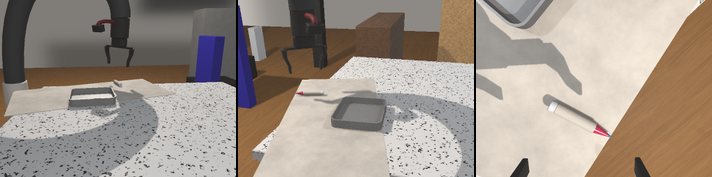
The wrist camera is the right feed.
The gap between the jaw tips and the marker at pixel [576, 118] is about 65 millimetres.
